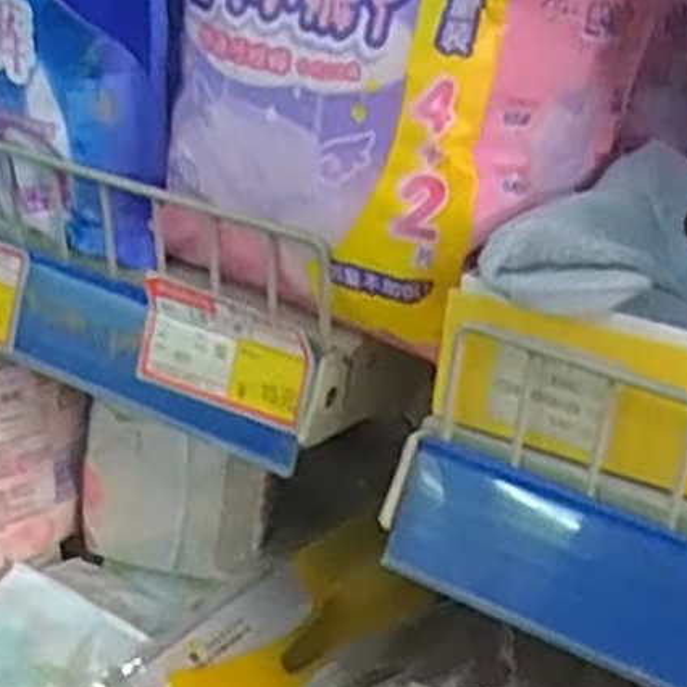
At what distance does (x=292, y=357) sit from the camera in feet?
1.213

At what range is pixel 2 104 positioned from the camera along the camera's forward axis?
0.415m

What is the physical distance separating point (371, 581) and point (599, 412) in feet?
0.777

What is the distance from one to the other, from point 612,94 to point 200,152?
14.2 centimetres

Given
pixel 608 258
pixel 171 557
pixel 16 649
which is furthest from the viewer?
pixel 171 557

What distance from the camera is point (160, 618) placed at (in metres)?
0.510

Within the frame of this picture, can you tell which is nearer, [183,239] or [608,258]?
[608,258]

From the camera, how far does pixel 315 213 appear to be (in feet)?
1.163

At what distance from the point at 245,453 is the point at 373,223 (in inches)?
3.64

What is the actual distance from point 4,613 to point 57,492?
6.5 centimetres

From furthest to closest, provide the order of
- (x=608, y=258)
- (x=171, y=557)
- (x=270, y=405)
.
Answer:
(x=171, y=557), (x=270, y=405), (x=608, y=258)

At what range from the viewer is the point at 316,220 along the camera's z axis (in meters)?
0.354

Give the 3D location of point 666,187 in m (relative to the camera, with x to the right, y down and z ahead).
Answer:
(0.113, -0.054, 0.387)

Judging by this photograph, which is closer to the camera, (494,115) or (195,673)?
(494,115)

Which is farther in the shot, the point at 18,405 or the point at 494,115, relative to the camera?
the point at 18,405

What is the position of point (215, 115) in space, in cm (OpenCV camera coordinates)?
(-4.1, -7.4, 36.6)

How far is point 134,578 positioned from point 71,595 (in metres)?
0.047

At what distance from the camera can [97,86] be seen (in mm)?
397

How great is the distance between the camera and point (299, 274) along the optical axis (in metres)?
0.370

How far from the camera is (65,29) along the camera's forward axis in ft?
1.279

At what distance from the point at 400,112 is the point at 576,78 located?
64 millimetres

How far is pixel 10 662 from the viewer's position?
48.4 cm

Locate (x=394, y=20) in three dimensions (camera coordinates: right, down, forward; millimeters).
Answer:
(15, -93, 324)
